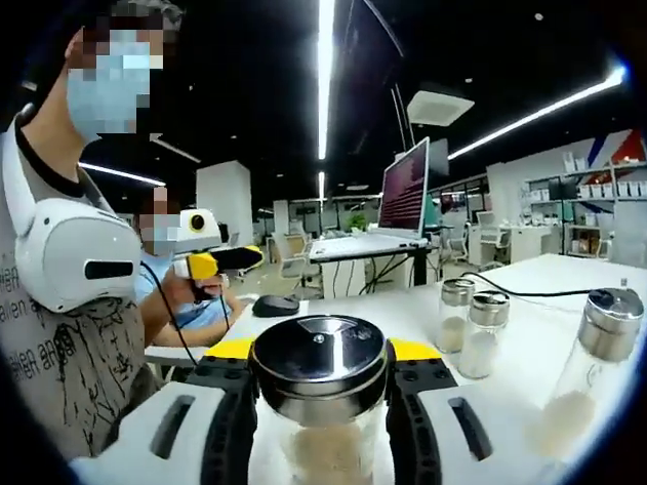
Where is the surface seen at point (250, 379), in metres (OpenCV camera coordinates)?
(-0.028, 0.054, 0.068)

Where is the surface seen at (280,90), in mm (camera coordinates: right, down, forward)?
(-569, -2010, 2296)

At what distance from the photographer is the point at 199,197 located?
419.4cm

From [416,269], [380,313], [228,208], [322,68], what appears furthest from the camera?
[228,208]

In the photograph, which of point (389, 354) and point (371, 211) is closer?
point (389, 354)

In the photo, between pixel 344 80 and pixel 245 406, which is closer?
pixel 245 406

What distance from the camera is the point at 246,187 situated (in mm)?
4840

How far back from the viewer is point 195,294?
0.953 ft

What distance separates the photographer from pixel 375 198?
17.129 feet

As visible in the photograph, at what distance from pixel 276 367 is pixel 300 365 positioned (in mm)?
10

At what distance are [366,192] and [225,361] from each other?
548.9 centimetres

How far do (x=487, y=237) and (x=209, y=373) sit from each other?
12.662 ft

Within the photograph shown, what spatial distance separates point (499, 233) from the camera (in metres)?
2.518

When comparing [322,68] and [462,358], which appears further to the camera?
[322,68]

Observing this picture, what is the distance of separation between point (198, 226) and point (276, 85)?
2.774 meters

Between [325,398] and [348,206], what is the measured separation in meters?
5.359

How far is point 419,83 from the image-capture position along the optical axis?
76.83 inches

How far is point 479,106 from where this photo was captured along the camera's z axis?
2.132 m

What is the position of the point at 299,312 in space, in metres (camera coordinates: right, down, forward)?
(-0.049, 0.144, 0.426)

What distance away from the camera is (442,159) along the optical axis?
4.874ft

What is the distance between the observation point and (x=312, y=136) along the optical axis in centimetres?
376.3

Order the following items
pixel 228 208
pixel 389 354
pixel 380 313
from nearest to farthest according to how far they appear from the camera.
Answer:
1. pixel 389 354
2. pixel 380 313
3. pixel 228 208

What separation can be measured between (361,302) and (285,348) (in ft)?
1.275
